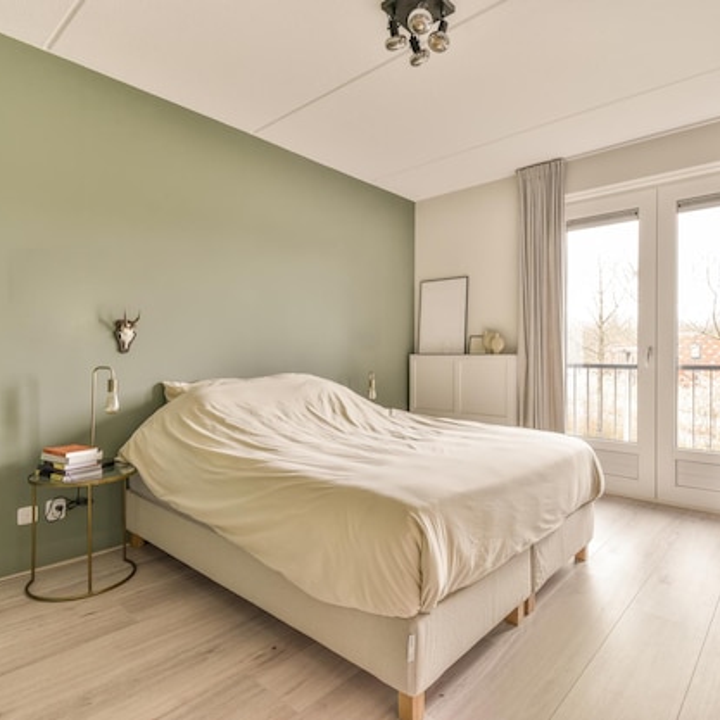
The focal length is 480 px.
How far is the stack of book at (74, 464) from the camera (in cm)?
237.5
